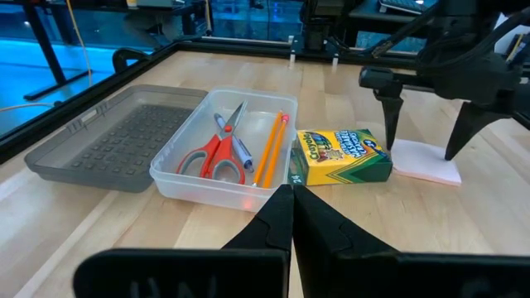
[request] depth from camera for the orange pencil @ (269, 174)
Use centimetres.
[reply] 29.8 cm, roughly.
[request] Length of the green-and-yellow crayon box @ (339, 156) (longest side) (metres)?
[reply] I'd put the green-and-yellow crayon box @ (339, 156) at 0.113 m.
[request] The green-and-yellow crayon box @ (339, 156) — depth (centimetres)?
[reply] It's roughly 30.3 cm from the lens.
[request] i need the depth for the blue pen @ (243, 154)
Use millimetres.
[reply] 315 mm.
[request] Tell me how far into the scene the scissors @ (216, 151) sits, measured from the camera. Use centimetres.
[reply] Around 32.6 cm.
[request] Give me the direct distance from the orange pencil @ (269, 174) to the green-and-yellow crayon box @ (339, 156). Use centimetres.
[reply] Looks like 8.2 cm.
